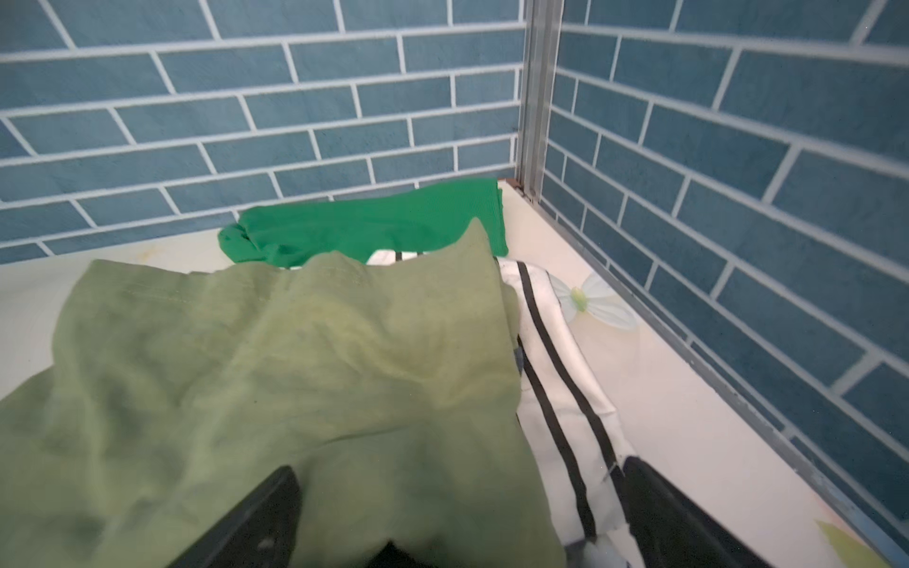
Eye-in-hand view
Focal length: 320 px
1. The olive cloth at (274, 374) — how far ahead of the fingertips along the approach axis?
5.4 centimetres
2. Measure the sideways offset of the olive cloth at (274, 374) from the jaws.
Left: 8.6 centimetres
